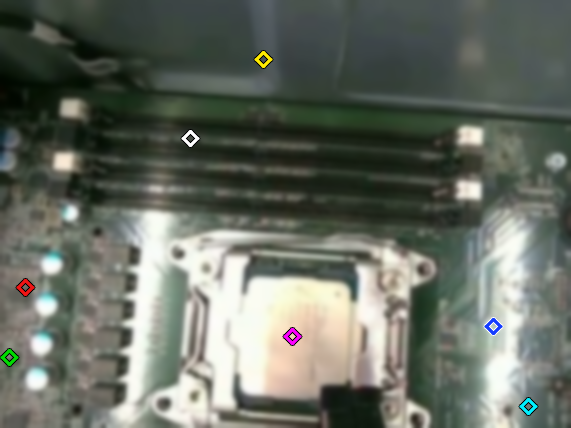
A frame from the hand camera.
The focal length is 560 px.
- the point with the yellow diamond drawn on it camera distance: 0.19 m
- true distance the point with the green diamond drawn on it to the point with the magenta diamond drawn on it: 0.11 m
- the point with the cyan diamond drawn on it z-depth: 0.21 m
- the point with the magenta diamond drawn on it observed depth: 0.20 m
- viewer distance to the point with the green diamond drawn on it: 0.21 m
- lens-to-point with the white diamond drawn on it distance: 0.22 m
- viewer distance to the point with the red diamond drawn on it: 0.21 m
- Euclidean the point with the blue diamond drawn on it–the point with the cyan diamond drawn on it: 0.03 m
